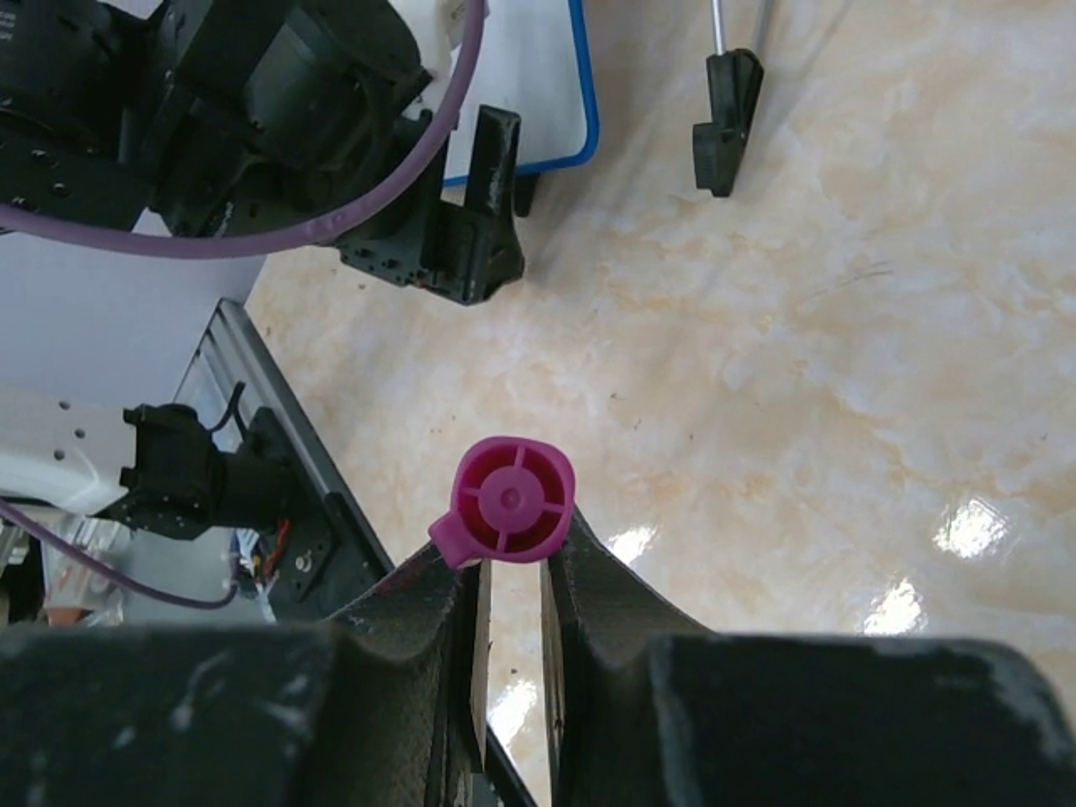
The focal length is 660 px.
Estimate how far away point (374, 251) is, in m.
0.354
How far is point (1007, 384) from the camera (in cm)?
24.6
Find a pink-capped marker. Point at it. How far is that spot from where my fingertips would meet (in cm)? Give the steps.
Where the fingertips would meet: pixel (521, 498), depth: about 14.9 cm
Pink-capped marker: pixel (513, 491), depth: about 9.2 cm
Ahead = object depth - fingertip depth = 9.2 - 14.9 = -5.7 cm
Right of the fingertips: about 0.0 cm
Down from the fingertips: about -0.9 cm
Distance = sqrt(ahead^2 + right^2 + down^2) = sqrt((-5.7)^2 + 0.0^2 + (-0.9)^2) = 5.8 cm
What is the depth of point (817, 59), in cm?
32.3
